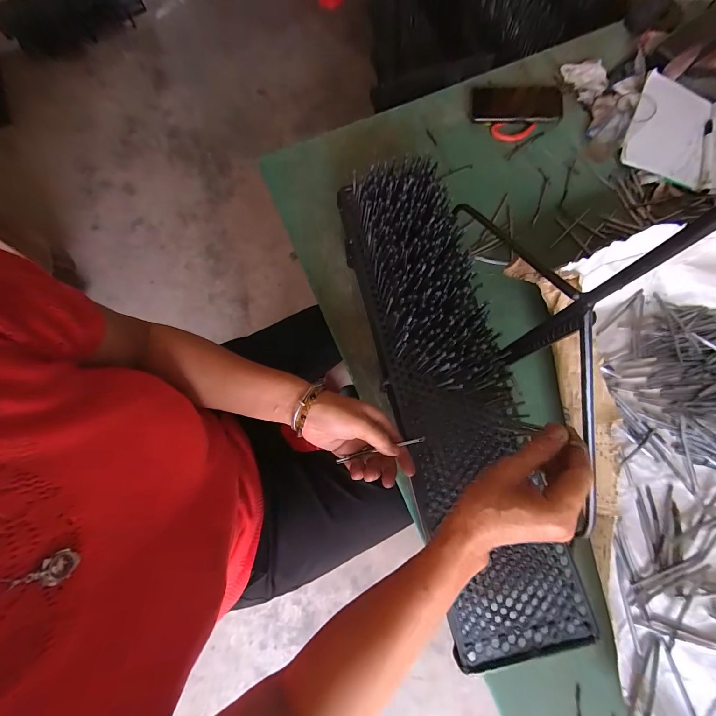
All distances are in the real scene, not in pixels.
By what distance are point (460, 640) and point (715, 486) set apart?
40.7cm

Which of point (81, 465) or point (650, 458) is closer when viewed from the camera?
point (81, 465)

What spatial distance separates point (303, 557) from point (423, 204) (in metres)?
0.505

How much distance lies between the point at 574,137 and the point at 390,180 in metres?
0.427

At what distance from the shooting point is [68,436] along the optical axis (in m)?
0.199

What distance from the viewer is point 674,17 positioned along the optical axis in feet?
2.006

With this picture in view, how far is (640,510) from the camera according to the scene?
0.413 metres

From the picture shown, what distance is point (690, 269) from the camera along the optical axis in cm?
45.5

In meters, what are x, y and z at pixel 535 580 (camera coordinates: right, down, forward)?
(0.189, 0.237, 0.324)

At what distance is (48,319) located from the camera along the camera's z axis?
8.65 inches

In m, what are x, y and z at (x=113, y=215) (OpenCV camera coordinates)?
(-0.994, -0.578, 1.236)

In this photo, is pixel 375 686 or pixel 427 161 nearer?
pixel 375 686

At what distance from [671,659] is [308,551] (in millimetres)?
464

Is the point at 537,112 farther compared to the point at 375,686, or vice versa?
the point at 537,112

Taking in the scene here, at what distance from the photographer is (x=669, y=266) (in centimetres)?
45.8

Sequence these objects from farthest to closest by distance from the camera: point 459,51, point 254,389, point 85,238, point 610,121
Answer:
point 85,238 > point 459,51 > point 610,121 > point 254,389

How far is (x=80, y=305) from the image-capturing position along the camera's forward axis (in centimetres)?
25.7

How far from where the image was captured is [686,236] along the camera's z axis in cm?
16.1

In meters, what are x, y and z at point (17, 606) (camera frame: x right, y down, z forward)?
(-0.173, 0.126, 0.155)

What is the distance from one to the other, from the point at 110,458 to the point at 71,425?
3.5cm

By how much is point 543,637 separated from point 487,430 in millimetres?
210

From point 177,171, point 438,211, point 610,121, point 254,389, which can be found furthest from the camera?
point 177,171

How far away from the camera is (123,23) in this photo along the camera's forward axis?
1.621 metres
